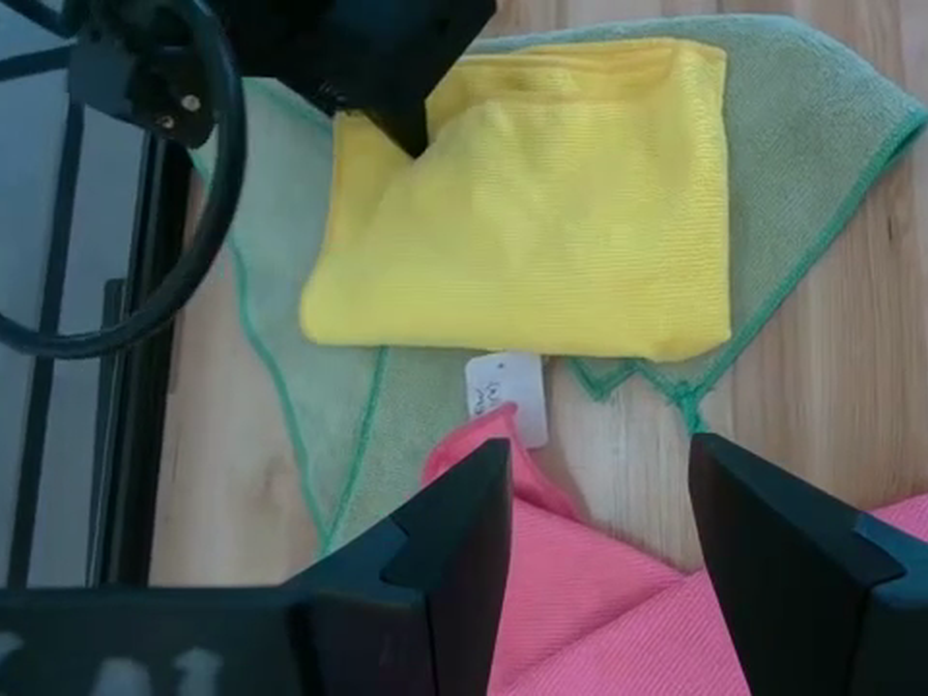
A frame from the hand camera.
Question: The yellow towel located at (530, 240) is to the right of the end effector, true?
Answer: nope

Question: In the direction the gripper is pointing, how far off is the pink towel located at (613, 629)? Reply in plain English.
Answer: Ignoring sideways offset, the pink towel located at (613, 629) is ahead of the fingertips along the approach axis by 113mm.

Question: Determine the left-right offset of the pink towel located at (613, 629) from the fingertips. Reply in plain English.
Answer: Laterally, the pink towel located at (613, 629) lies away from the gripper tips by 21mm to the right.

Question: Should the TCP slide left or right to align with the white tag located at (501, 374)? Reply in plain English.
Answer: To line up with the white tag located at (501, 374), the gripper must shift left.

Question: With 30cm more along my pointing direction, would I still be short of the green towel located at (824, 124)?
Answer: nope

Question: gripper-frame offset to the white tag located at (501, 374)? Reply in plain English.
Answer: In the end effector's own frame, reaching the white tag located at (501, 374) takes a move of 28mm to the left, 53mm down and 176mm forward.

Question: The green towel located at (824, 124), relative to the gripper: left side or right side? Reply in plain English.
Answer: The side of the gripper that the green towel located at (824, 124) is on is the right.

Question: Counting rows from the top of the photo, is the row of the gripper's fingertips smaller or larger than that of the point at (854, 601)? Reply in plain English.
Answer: The row number is smaller for the gripper's fingertips.

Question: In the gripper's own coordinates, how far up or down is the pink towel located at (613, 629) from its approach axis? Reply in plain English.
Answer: In gripper coordinates, the vertical correction needed to align with the pink towel located at (613, 629) is 144mm down.

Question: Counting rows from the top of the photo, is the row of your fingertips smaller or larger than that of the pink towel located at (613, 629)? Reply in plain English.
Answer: The row number is smaller for the fingertips.

